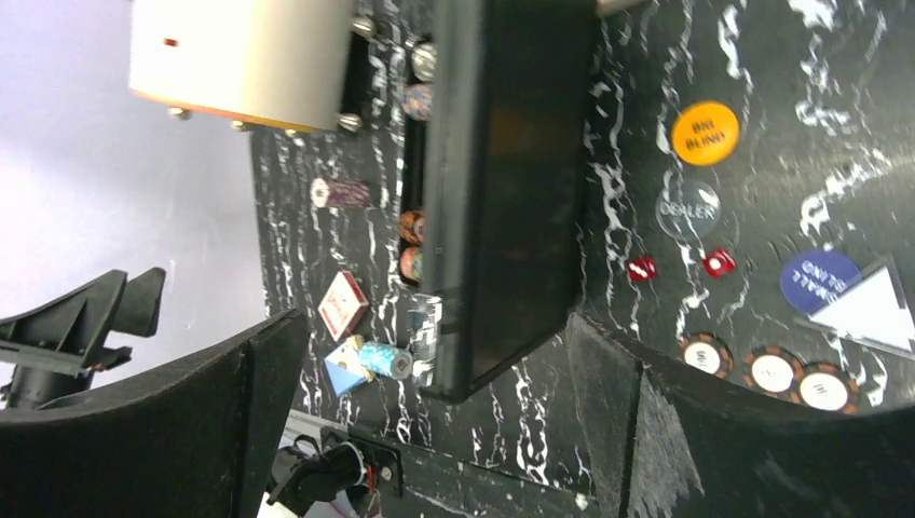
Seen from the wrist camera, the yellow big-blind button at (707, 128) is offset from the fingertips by 21.0 centimetres right.
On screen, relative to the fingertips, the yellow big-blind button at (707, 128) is higher.
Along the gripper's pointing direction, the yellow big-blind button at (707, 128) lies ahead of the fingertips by 23.7 centimetres.
